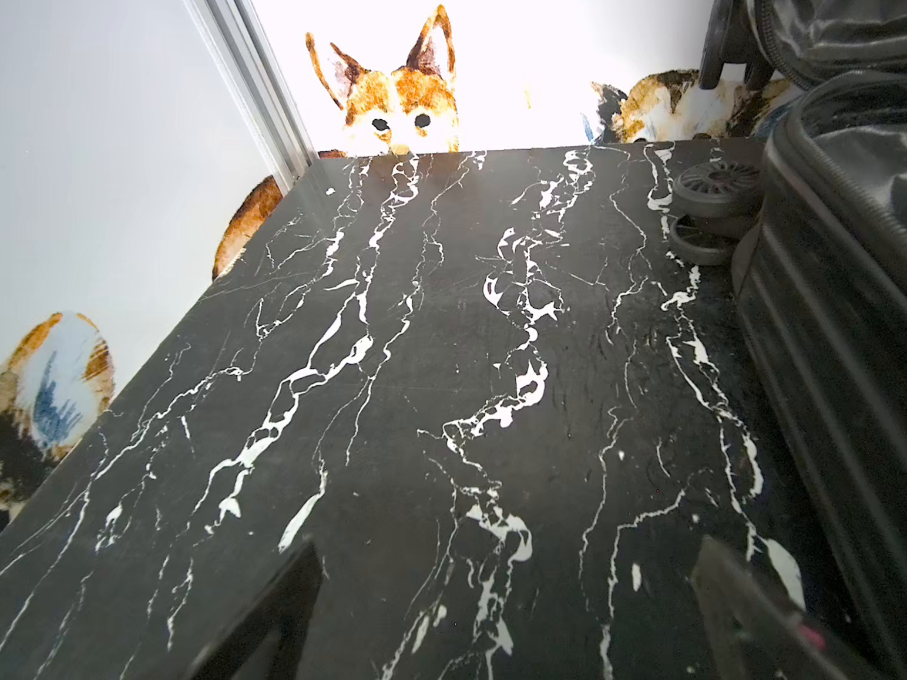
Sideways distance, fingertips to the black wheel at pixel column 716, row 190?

For the black wheel at pixel column 716, row 190: 11.8 cm to the right.

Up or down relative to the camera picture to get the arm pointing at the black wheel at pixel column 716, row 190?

Shift up, then it points at the black wheel at pixel column 716, row 190.

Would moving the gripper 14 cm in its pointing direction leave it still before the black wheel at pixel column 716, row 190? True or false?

True.

